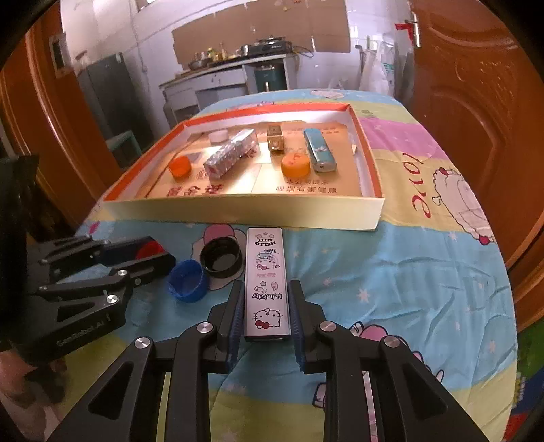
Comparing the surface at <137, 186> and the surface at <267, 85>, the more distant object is the surface at <267, 85>.
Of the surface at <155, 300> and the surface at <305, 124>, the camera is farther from the surface at <305, 124>.
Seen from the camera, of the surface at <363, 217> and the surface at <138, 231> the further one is the surface at <138, 231>.
